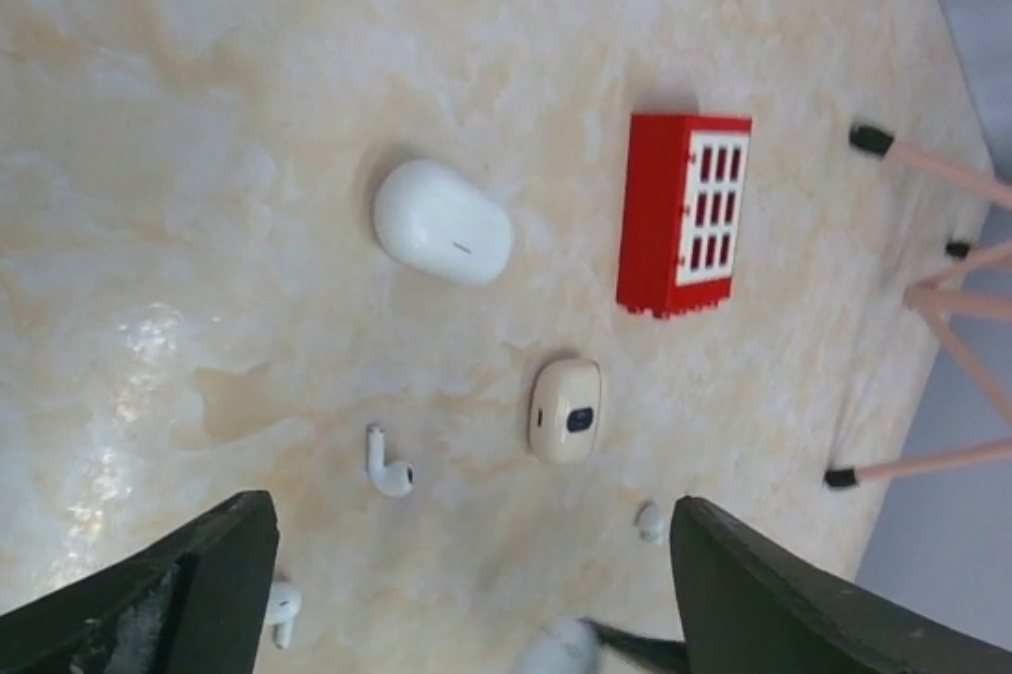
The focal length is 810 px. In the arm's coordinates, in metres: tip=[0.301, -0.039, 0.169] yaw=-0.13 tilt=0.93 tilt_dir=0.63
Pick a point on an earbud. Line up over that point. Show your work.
Earbud: pixel (390, 476)
Going straight down, the gripper lands at: (128, 373)
Offset right in the image: about 0.099 m
Offset up in the image: about -0.059 m
Image right, in the arm's axes = (cos(yaw), sin(yaw)) = (cos(-0.13), sin(-0.13)) = (0.992, -0.130)
Image up, in the arm's axes = (-sin(yaw), cos(yaw)) = (0.130, 0.992)
Move = offset right * image right + offset up * image up = 0.099 * (0.992, -0.130) + (-0.059) * (0.130, 0.992) = (0.091, -0.071) m
Goal = tip + move = (0.301, -0.039) + (0.091, -0.071) = (0.392, -0.110) m
Distance to move = sqrt(0.091^2 + (-0.071)^2) = 0.115 m
Lined up before the move (within 0.02 m)? 0.115 >= 0.02, so no
